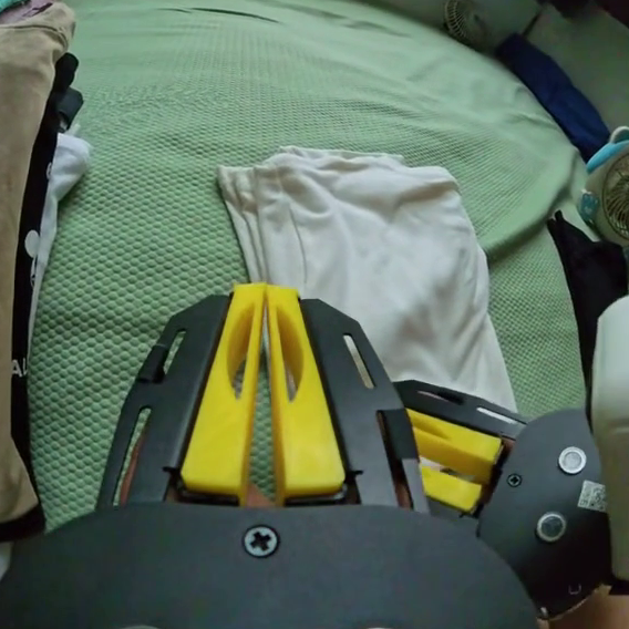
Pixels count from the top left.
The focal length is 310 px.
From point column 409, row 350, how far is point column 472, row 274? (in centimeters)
10.4
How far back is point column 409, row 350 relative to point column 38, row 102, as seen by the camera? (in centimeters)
14.9
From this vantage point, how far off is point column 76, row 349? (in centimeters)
16.4
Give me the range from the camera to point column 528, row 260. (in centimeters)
35.7
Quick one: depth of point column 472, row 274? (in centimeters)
27.9
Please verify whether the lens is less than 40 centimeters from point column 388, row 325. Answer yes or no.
yes
